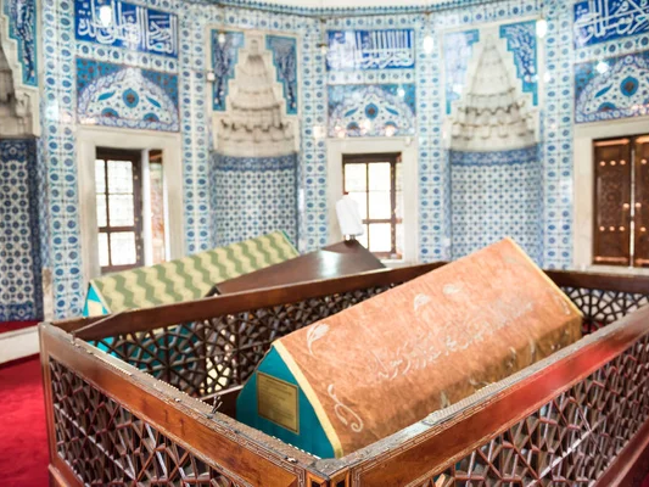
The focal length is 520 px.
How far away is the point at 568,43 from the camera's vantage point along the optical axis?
7078 mm

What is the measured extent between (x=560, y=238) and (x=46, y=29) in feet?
23.0

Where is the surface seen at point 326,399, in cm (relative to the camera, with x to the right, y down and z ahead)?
(1, 62, 209)

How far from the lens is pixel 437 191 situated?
7.82 metres

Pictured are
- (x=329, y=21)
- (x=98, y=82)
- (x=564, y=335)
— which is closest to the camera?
(x=564, y=335)

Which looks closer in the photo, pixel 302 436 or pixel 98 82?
pixel 302 436

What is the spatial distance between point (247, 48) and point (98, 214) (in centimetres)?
315

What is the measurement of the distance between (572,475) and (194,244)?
595cm

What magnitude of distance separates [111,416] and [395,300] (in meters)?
1.53

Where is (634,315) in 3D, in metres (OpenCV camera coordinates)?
(1.50, 0.35, 2.53)

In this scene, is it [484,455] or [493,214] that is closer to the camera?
[484,455]

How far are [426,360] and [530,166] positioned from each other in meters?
6.33

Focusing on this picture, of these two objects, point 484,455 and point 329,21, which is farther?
point 329,21

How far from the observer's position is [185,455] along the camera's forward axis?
1.52 m

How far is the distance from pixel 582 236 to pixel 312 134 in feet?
13.3

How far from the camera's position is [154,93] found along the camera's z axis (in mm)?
6823

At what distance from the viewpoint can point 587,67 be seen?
6.92 meters

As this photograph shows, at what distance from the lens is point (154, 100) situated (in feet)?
22.4

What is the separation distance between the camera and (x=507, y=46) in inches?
295

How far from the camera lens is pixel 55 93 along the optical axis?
5997 millimetres

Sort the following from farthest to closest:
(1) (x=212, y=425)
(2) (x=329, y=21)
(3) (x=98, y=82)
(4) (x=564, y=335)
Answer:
(2) (x=329, y=21) → (3) (x=98, y=82) → (4) (x=564, y=335) → (1) (x=212, y=425)

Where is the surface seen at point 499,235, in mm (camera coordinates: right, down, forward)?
(2776, -126, 8290)

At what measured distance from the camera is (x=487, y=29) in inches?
298
